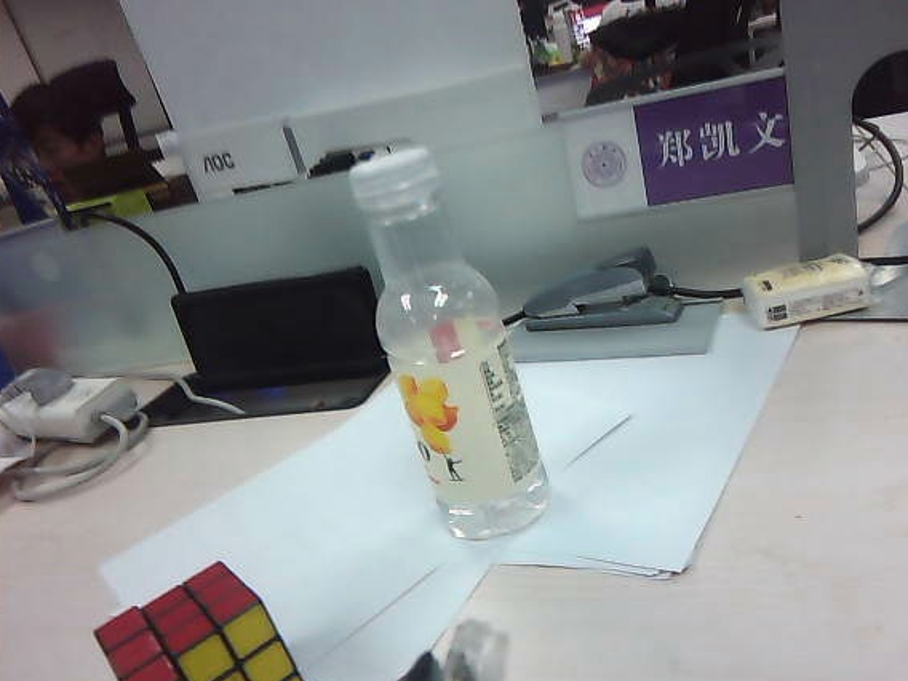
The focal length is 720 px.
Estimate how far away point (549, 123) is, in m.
0.59
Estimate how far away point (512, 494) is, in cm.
38.7
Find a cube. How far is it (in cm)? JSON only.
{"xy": [205, 662], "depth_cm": 28.6}
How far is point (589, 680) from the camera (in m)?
0.30
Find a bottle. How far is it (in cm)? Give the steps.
Pixel: (450, 373)
Endpoints: (389, 154), (503, 534)
Size in pixels = √((503 - 389)² + (534 - 154)²) = 397 px
Physical size ≈ 20.2 cm
Depth = focal length × physical size / size in pixels = 720 × 20.2 / 397 = 36.6 cm
